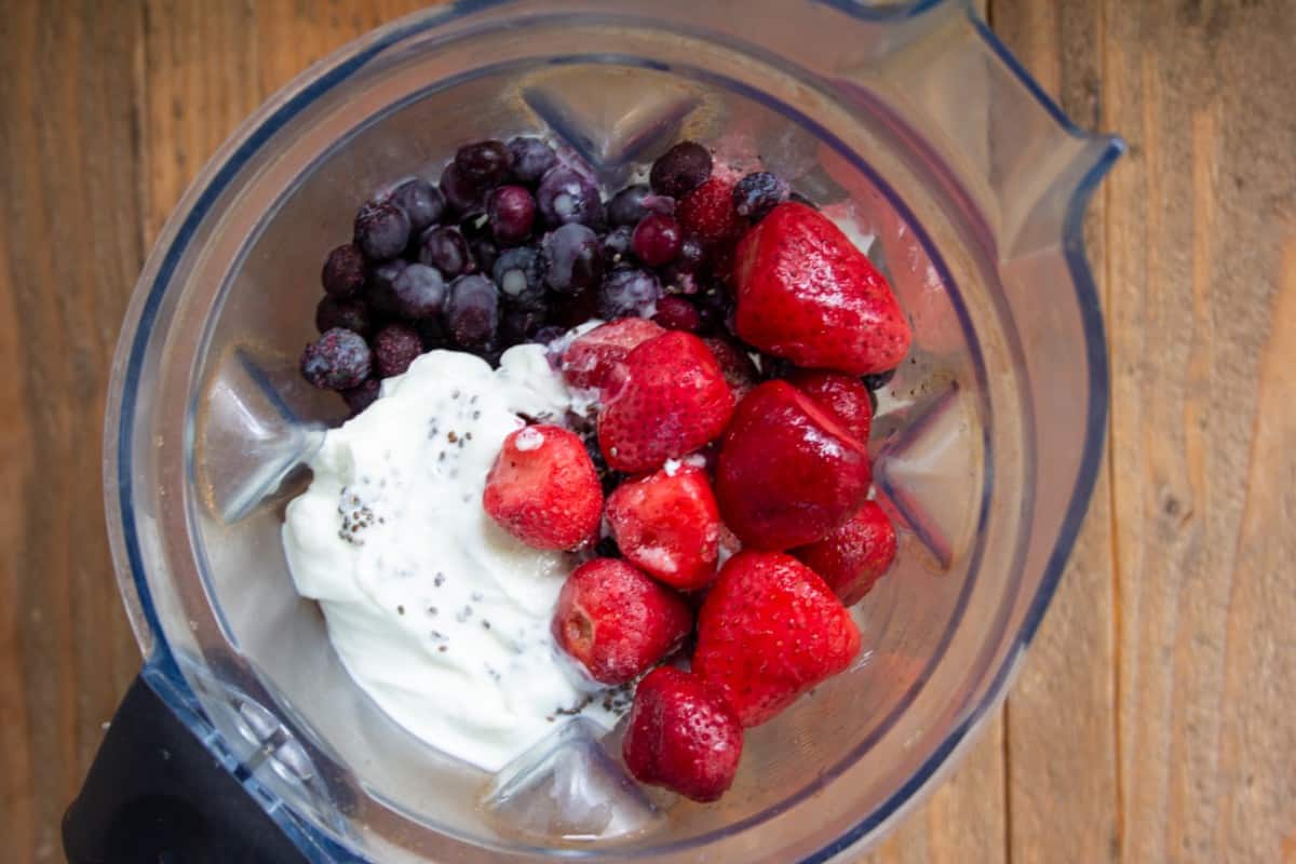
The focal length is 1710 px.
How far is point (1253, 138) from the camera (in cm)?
36.3
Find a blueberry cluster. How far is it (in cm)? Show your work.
Position in the image: (514, 260)
Endpoints: (316, 307), (786, 194)
Apparent size = √((786 − 316)² + (307 − 194)²) = 483 px
True size ≈ 9.3 cm
Depth = focal length × true size ÷ apparent size = 1710 × 9.3 ÷ 483 = 32.9 cm
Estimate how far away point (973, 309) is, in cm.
31.1
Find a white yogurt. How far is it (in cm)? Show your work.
Position in the image: (440, 558)
Endpoints: (413, 364), (474, 765)
Apparent size = √((474 − 413)² + (765 − 364)²) = 406 px
True size ≈ 7.6 cm
Depth = focal length × true size ÷ apparent size = 1710 × 7.6 ÷ 406 = 32.0 cm
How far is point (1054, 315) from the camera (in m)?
0.295
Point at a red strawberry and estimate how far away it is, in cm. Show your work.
Position in the image: (771, 634)
Endpoints: (739, 716), (798, 561)
Apparent size = √((798 − 739)² + (716 − 561)²) = 166 px
True size ≈ 3.0 cm
Depth = focal length × true size ÷ apparent size = 1710 × 3.0 ÷ 166 = 30.9 cm
